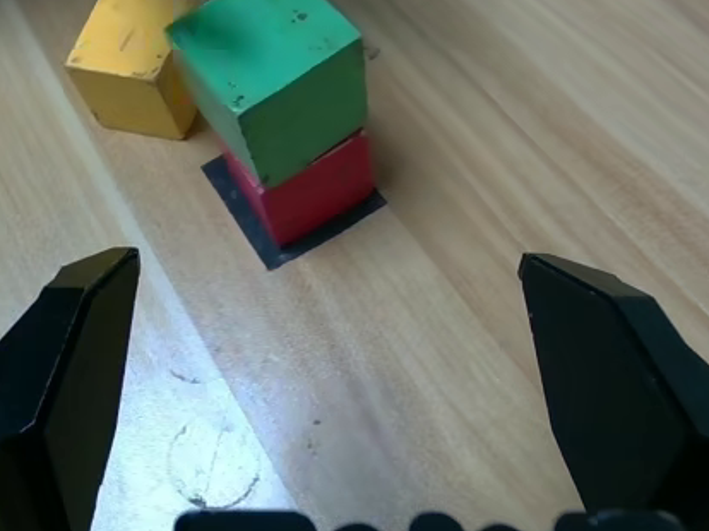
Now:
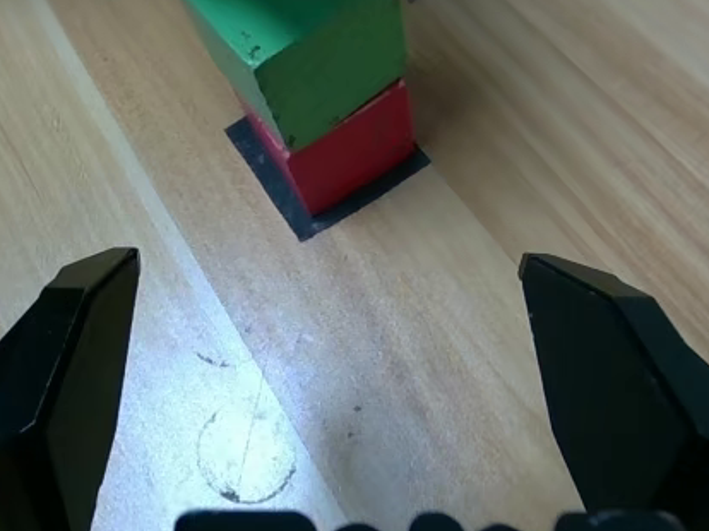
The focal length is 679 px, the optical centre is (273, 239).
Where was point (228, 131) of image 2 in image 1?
[204, 168]
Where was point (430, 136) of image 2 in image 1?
[386, 180]
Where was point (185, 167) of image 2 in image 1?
[163, 199]
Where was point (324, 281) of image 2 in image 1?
[289, 307]
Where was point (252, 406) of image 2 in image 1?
[220, 419]
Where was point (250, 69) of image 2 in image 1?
[235, 115]
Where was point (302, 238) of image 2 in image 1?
[269, 268]
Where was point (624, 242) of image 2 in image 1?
hidden
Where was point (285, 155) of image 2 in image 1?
[259, 191]
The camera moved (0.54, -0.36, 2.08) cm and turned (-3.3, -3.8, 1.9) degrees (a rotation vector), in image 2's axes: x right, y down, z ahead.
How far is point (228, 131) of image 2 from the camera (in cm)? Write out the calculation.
Same point in image 1: (204, 168)
Lens distortion: small
Without the rotation = (204, 168) rotated by (3.3, 3.8, -1.9) degrees = (246, 130)
Parallax in x = 246 - 228 = 18 px
Pixels from centre = 246 - 273 = -27 px
Depth = (focal length * move right - pixels from centre * move ahead) / parallax = (679 * 0.54 - (-27) * 2.08) / 18 = (366.66 - (-56.16)) / 18 = 422.82 / 18 = 23.5 cm
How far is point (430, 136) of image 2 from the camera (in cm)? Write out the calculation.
Same point in image 1: (386, 180)
Lens distortion: small
Without the rotation = (386, 180) rotated by (3.3, 3.8, -1.9) degrees = (431, 135)
Parallax in x = 431 - 430 = 1 px, too small to triangulate
Estimated depth: about 22.0 cm
